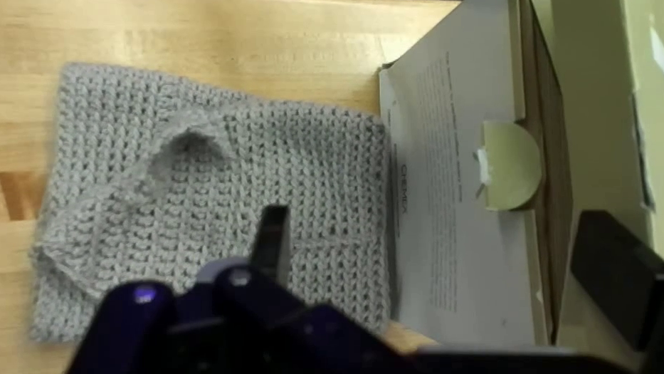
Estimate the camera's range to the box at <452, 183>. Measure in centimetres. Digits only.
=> 22.8
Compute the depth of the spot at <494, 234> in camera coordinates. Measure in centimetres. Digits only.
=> 19.4
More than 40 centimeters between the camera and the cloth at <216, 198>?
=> No.
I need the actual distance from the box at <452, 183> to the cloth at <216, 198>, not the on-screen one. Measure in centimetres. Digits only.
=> 12.8
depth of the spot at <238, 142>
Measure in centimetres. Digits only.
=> 27.8
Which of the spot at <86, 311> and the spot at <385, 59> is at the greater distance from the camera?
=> spot at <385, 59>
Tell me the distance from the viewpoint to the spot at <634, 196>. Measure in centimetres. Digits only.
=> 14.2
